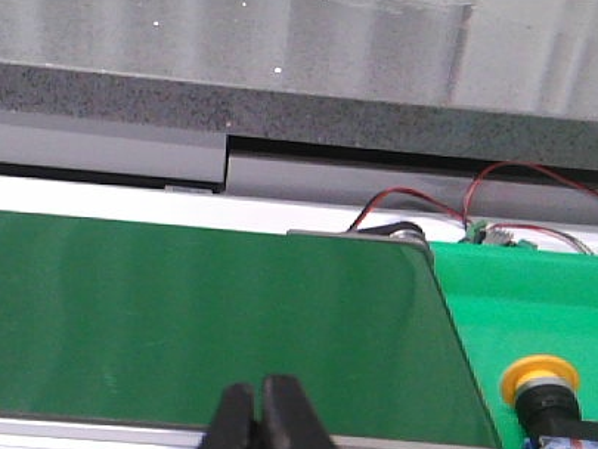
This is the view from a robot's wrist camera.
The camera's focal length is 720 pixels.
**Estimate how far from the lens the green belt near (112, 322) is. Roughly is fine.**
Approx. 31 cm.

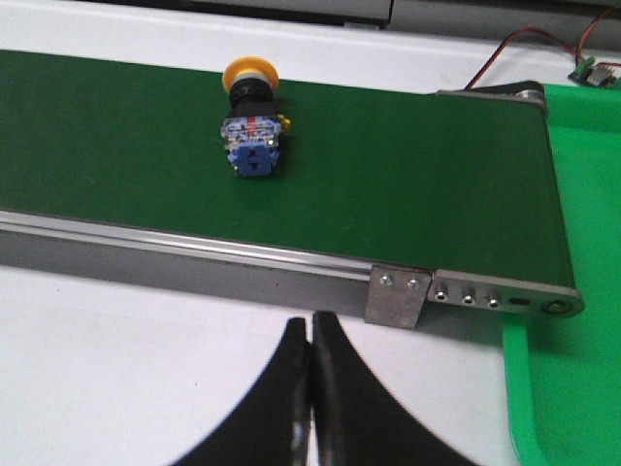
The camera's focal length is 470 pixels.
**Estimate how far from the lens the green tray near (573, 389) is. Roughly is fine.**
Approx. 29 cm.

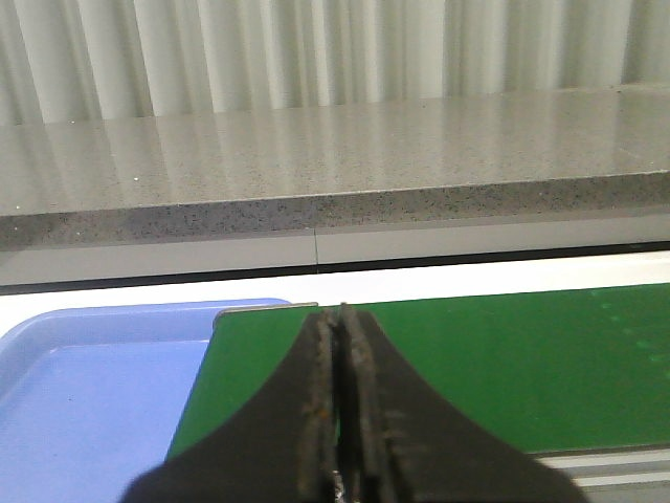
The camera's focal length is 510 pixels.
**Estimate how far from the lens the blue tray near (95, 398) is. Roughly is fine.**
Approx. 39 cm.

